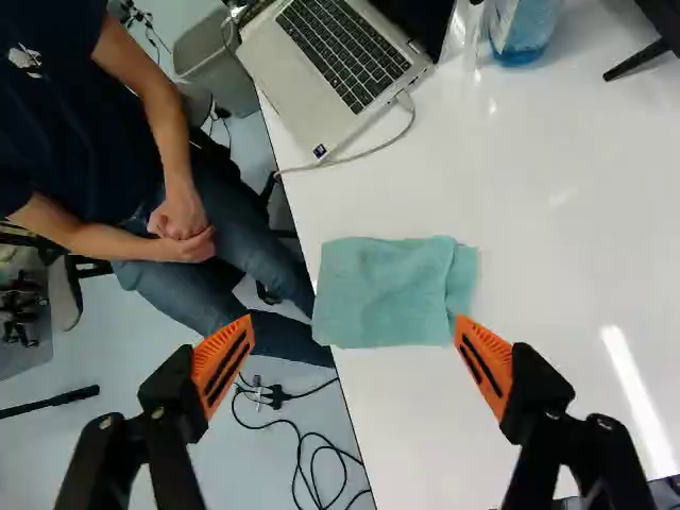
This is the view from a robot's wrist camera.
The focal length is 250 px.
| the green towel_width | 0.13m |
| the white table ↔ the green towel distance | 0.23m |
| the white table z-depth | 0.29m |
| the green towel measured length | 0.20m |
